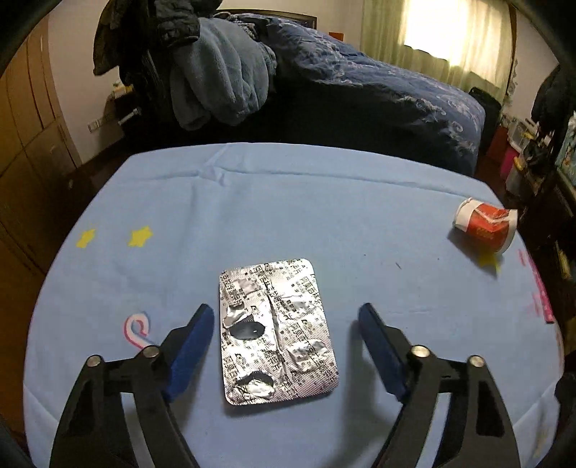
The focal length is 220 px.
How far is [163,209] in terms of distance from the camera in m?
0.177

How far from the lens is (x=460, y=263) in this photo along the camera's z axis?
14.6 centimetres

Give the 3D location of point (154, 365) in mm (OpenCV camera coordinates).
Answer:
(-46, 42, 60)

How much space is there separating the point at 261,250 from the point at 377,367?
10.4 centimetres

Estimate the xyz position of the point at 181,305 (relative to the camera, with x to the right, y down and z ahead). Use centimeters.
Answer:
(-6.4, 3.6, 12.4)

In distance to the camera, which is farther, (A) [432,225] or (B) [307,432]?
(A) [432,225]

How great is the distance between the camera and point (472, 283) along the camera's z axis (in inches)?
5.26

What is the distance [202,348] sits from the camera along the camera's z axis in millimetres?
94

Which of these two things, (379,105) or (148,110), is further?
(148,110)

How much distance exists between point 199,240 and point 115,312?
0.085 meters

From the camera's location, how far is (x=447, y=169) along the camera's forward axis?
1.284 feet

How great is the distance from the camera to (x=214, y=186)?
0.195 m

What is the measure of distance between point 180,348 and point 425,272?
163mm

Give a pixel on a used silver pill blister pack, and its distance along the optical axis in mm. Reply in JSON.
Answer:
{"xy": [277, 331], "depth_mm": 109}

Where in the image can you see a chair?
[202,65]

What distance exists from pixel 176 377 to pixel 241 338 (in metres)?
0.045

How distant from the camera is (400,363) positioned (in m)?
0.065

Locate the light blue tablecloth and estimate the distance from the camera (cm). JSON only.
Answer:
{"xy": [288, 202], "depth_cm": 18.2}

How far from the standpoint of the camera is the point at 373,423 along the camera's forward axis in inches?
3.26

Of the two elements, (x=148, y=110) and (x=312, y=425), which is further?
(x=148, y=110)
